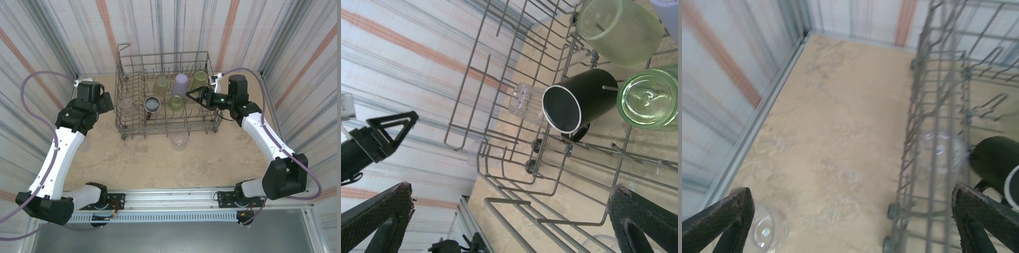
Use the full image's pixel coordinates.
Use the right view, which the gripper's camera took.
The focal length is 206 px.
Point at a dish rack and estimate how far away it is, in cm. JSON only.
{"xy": [929, 105], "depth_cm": 45.6}
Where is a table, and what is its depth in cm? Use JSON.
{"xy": [829, 132], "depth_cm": 43.7}
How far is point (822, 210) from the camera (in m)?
0.367
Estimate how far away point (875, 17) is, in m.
0.519
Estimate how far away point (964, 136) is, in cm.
39.9
